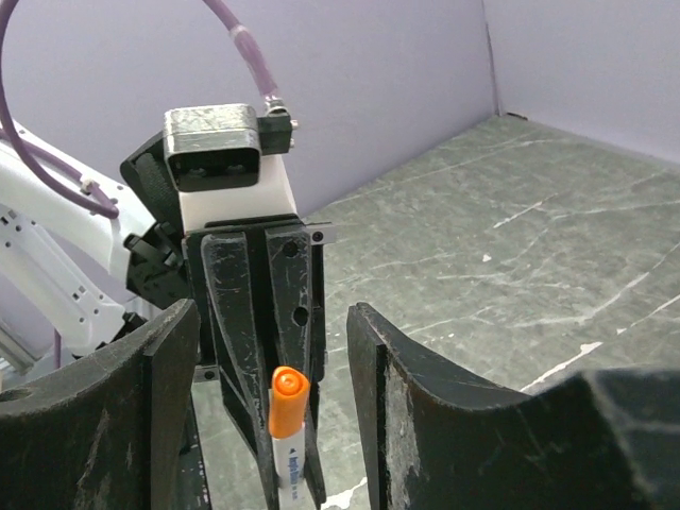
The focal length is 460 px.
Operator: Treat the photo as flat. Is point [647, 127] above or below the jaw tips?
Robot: above
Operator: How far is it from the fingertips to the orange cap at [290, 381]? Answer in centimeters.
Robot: 2.4
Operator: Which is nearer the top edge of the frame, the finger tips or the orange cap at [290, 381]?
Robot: the finger tips
